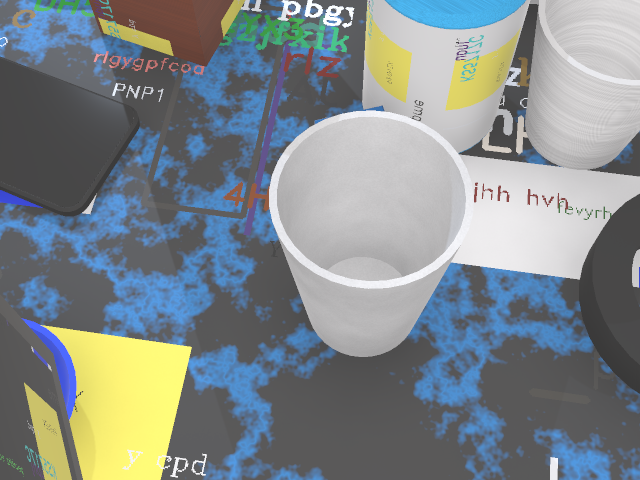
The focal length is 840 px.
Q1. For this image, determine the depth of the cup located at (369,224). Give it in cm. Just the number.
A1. 39.8

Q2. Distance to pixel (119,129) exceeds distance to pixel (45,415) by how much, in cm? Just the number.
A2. 20.6

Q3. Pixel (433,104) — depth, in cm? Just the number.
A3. 40.6

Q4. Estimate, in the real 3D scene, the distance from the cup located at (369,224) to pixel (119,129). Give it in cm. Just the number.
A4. 15.2

